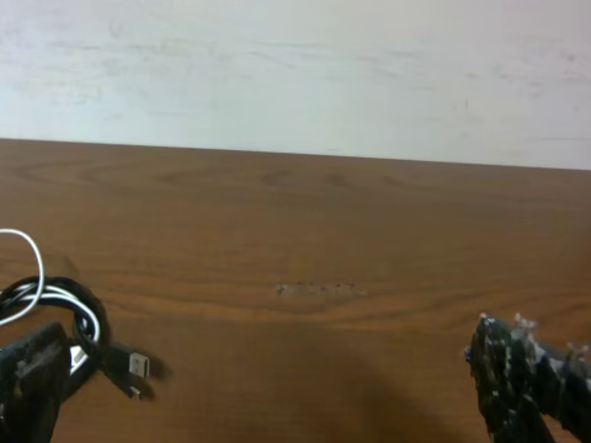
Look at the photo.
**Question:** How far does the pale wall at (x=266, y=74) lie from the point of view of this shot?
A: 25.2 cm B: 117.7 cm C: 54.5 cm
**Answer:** C

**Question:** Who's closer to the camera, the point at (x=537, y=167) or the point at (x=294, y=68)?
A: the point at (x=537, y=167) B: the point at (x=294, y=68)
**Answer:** B

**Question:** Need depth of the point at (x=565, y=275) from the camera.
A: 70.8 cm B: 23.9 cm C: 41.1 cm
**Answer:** C

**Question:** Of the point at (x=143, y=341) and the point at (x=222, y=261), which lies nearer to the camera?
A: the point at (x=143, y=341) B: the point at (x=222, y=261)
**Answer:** A

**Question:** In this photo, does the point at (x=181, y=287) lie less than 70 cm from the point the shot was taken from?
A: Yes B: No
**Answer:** A

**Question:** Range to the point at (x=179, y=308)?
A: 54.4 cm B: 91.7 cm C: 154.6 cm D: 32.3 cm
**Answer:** D

